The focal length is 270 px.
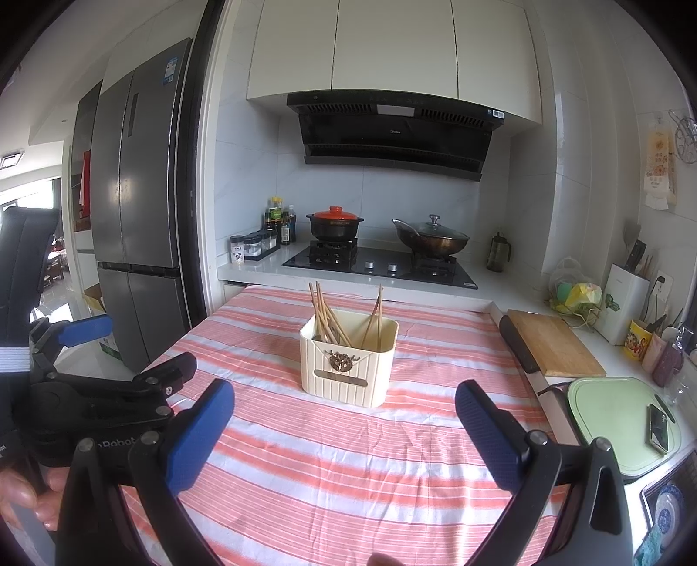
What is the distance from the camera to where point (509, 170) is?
107.9 centimetres

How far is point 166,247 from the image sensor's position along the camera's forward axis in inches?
35.84

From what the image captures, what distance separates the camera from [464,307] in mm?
834

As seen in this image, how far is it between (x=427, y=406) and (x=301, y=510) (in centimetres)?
29.2

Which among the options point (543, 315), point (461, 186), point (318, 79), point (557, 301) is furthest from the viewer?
point (461, 186)

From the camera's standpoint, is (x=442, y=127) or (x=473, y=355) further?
(x=442, y=127)

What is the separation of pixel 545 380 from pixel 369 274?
0.690m

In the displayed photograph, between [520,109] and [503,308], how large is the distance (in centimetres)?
80.3

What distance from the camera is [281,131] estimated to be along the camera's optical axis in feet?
4.031

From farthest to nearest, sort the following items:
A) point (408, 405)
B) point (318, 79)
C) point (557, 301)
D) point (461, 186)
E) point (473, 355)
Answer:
1. point (461, 186)
2. point (318, 79)
3. point (557, 301)
4. point (473, 355)
5. point (408, 405)

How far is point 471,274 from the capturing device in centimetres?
107.8

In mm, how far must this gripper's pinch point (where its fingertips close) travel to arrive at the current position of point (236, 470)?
315

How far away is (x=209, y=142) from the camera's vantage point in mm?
734

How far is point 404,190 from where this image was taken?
1.258 metres

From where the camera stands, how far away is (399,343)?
65.1 centimetres

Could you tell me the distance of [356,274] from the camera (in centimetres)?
95.1

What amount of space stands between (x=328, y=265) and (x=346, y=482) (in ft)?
2.719

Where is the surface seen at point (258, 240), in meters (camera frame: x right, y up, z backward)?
(-0.360, 0.255, -1.069)

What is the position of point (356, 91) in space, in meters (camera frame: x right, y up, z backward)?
(0.052, 0.807, -0.799)

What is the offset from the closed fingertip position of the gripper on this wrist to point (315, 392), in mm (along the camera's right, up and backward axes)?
(-53, -131, -340)

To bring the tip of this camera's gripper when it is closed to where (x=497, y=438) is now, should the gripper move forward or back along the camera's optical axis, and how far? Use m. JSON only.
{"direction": "back", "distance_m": 0.061}

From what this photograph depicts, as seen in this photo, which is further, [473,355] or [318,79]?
[318,79]

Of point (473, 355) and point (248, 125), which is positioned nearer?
point (473, 355)

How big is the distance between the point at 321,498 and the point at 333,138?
1.287 metres

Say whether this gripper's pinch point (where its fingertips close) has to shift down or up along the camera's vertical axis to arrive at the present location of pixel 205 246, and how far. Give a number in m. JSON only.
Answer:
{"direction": "up", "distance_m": 0.235}

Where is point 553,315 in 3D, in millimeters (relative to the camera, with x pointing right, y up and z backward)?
(721, -52, -709)

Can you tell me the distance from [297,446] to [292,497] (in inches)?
3.62
